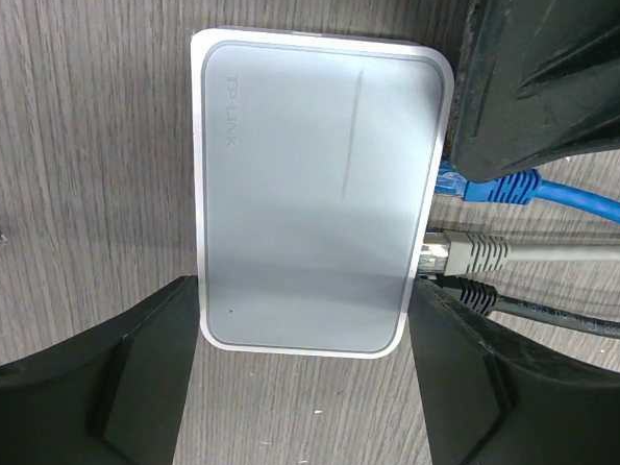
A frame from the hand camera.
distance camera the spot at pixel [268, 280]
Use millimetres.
144
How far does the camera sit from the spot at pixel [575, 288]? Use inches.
6.9
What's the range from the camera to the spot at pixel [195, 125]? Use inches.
4.8
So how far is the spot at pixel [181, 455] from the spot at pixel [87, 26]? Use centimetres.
18.8
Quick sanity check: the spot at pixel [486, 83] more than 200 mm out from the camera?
No.
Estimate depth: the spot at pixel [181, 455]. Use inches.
8.5
